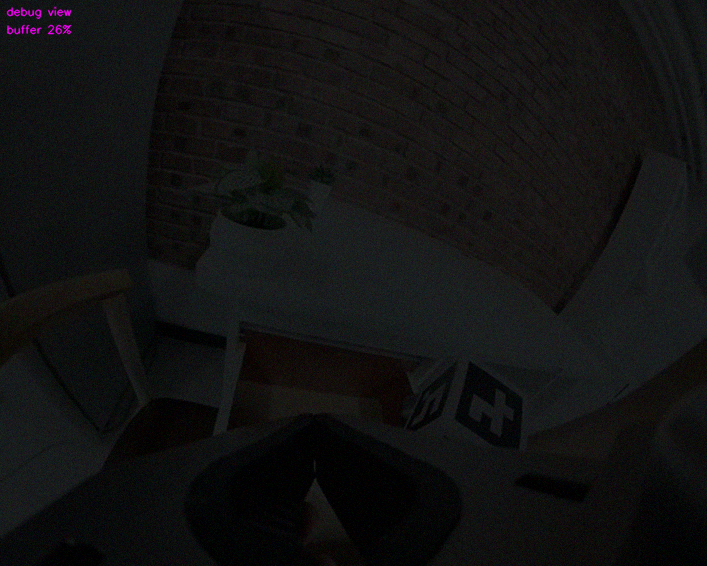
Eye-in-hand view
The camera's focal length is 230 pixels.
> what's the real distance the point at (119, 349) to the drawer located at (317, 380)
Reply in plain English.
Straight-line distance, the point at (119, 349) to the drawer located at (317, 380): 31.2 centimetres.
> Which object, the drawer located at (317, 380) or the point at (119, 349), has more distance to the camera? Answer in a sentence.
Between the drawer located at (317, 380) and the point at (119, 349), the greater distance from the camera belongs to the drawer located at (317, 380).
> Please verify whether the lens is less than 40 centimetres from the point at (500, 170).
no
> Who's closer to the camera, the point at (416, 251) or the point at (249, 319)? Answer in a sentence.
Between the point at (416, 251) and the point at (249, 319), the lens is nearest to the point at (249, 319).
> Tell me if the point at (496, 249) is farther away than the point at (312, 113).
yes
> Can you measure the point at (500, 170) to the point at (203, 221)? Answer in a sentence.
Measured in 3D, the distance from the point at (500, 170) to the point at (203, 221) is 110.5 centimetres.
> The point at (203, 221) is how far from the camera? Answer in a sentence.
The point at (203, 221) appears at a camera distance of 66.3 centimetres.
